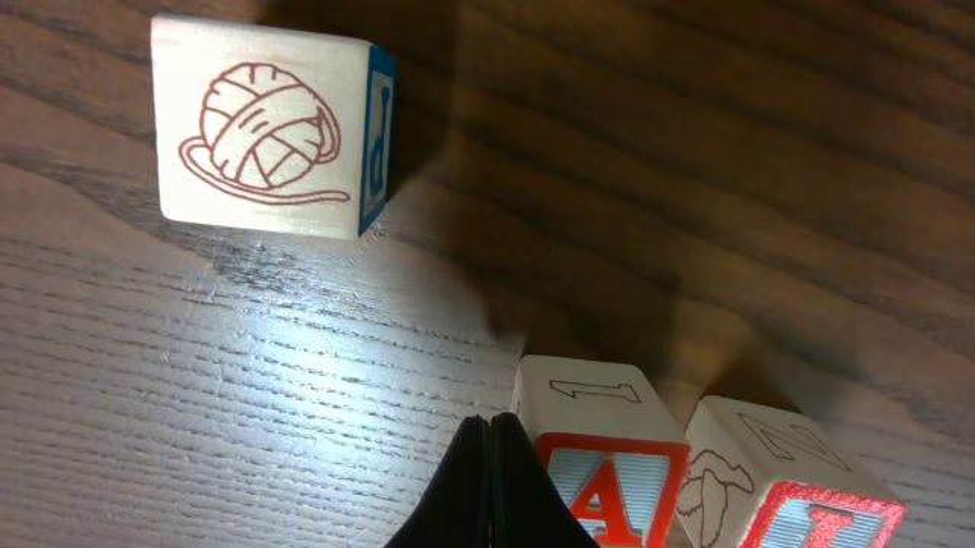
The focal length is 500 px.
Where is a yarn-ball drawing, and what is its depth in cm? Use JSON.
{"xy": [268, 136], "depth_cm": 7.1}
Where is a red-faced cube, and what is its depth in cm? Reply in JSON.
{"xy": [600, 426], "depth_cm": 9.4}
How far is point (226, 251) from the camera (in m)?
0.106
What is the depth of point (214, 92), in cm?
6.9
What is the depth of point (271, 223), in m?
0.075
